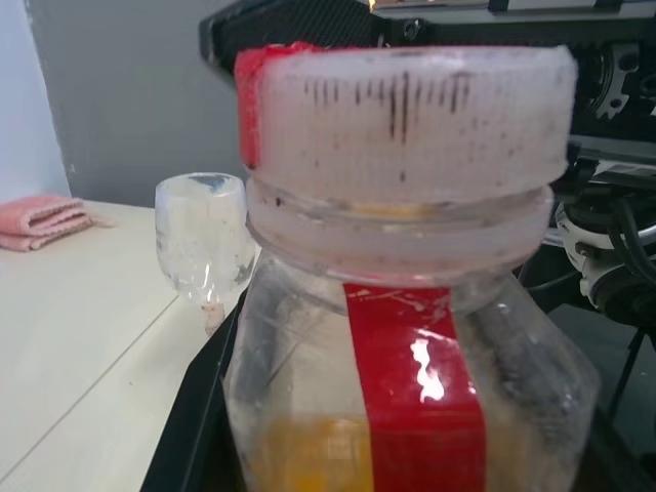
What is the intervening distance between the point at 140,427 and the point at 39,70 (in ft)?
2.370

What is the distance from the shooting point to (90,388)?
32.9 cm

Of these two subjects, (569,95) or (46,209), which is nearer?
(569,95)

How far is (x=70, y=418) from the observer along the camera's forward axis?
0.301 metres

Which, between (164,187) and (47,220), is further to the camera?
(47,220)

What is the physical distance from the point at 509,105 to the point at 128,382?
370 millimetres

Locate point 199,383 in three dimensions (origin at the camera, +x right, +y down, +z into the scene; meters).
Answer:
(-0.022, 0.023, 0.067)

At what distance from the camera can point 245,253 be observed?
293 millimetres

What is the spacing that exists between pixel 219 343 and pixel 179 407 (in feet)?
0.041

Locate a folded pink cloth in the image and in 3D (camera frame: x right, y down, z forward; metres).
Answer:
(38, 220), at (-0.419, -0.037, 0.565)

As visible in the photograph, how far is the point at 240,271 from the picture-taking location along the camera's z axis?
0.291 m

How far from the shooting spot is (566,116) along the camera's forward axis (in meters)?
0.064

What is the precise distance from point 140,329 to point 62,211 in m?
0.321

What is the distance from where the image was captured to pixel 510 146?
0.059 meters

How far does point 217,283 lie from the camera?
0.283m

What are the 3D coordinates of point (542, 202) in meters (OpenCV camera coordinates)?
(0.035, -0.007, 0.067)

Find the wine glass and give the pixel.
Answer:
(205, 247)

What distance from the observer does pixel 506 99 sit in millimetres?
54

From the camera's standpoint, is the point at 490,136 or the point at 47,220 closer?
the point at 490,136
